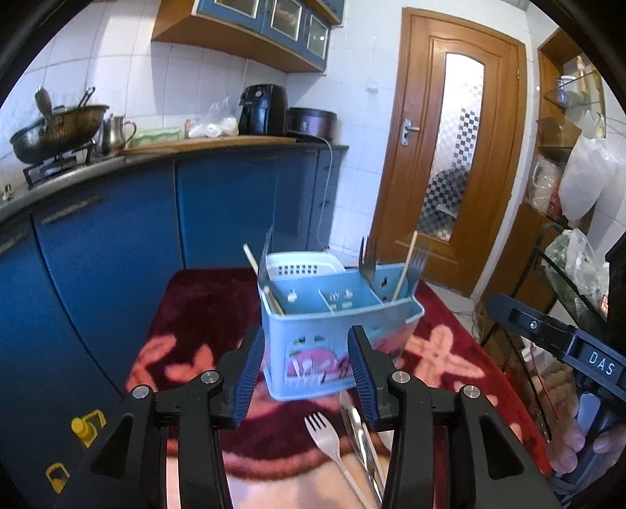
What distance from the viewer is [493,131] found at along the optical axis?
959 mm

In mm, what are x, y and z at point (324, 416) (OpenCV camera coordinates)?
(20, 171, 241)

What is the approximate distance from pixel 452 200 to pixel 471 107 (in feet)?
2.11

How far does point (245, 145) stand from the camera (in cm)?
66.1

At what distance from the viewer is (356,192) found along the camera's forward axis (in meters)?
1.57

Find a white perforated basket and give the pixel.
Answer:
(301, 268)

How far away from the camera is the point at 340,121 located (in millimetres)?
1384

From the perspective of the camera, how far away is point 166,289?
410 millimetres

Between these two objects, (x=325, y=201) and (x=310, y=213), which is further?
(x=325, y=201)

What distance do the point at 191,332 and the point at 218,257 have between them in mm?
481

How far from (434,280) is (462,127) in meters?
1.07

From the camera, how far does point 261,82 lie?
3.851 feet

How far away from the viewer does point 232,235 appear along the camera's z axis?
0.80 m

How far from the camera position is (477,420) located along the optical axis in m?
0.05

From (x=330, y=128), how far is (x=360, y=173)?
37.3cm

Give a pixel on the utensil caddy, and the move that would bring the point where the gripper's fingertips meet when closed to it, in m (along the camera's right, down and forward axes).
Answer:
[337,325], offset (0.026, 0.016, 0.080)

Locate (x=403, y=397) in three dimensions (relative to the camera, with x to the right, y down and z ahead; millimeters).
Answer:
(31, 41, 65)

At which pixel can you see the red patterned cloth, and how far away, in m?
(204,313), 0.369 m

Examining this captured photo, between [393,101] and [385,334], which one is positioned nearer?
[385,334]

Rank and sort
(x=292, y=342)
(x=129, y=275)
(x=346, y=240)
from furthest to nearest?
(x=346, y=240) → (x=129, y=275) → (x=292, y=342)
